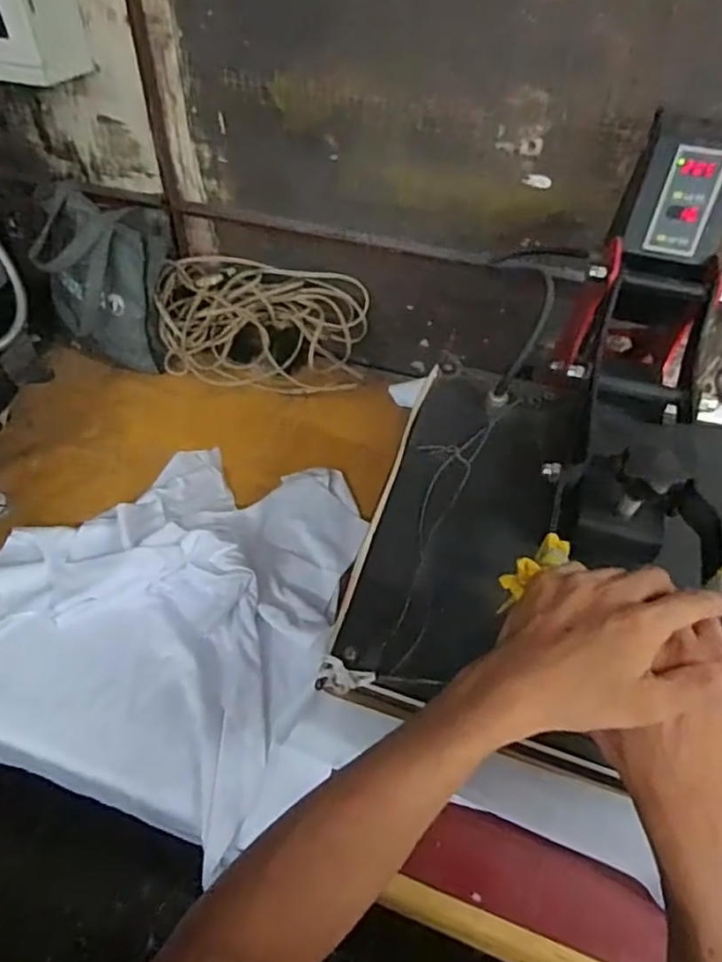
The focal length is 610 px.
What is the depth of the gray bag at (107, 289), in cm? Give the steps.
Endpoints: (56, 184), (160, 371)
Physical size ≈ 36.5 cm
Apparent size = √((160 − 56)² + (371 − 184)²) = 214 px
Depth = focal length × physical size / apparent size = 610 × 36.5 / 214 = 104.0 cm
